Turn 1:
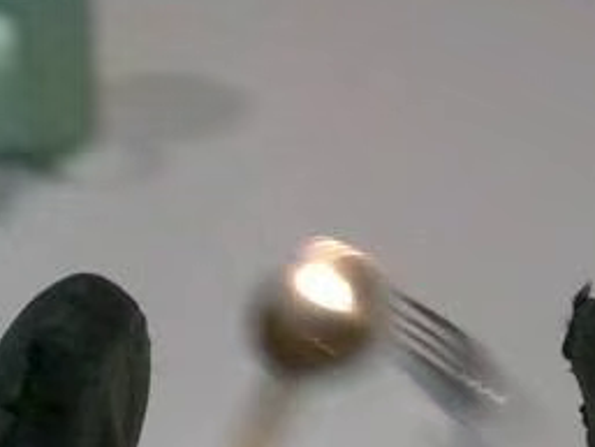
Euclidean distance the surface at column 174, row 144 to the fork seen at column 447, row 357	177 millimeters
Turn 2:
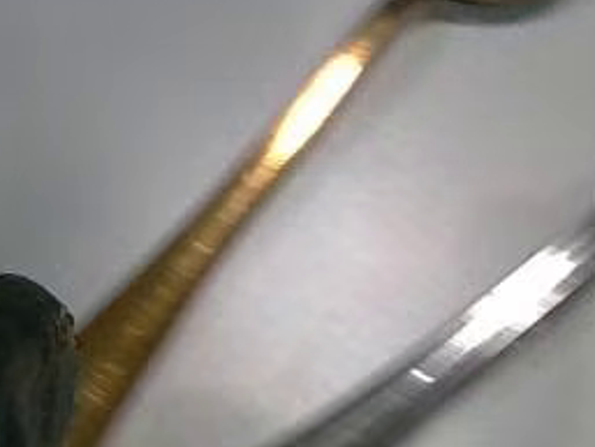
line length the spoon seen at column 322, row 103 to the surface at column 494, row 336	45 millimeters
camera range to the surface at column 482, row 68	155 millimeters
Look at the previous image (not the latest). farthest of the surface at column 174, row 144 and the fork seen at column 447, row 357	the surface at column 174, row 144
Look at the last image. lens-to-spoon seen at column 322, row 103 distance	147 millimeters
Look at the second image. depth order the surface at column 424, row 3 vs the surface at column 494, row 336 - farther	the surface at column 424, row 3
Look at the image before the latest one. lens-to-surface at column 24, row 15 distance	358 millimeters
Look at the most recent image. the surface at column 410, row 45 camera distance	155 millimeters
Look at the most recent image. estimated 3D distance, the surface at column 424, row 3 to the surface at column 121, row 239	67 millimeters
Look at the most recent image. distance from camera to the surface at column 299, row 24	152 millimeters
